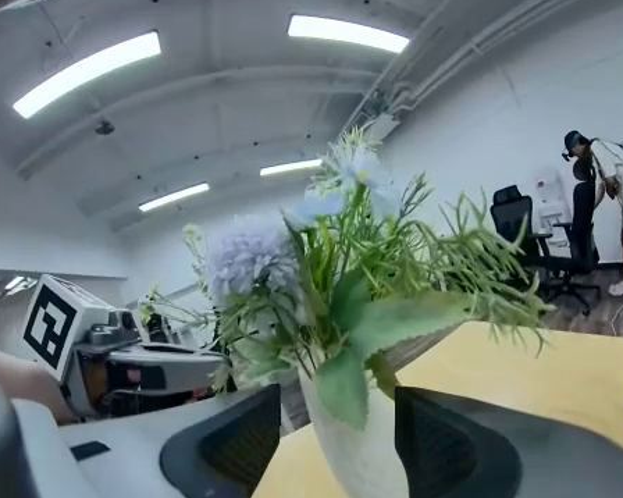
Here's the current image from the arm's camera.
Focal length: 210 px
What depth does the camera see the point at (200, 153) at? The depth is 3.61 m.
What depth does the camera see the point at (490, 181) at? The depth is 2.50 m.
What depth does the camera see the point at (185, 139) at? The depth is 3.14 m.
What depth does the camera see the point at (225, 155) at? The depth is 3.95 m.
What depth does the camera see the point at (213, 139) at? The depth is 3.45 m.
What depth does the camera see the point at (150, 167) at? The depth is 3.25 m.
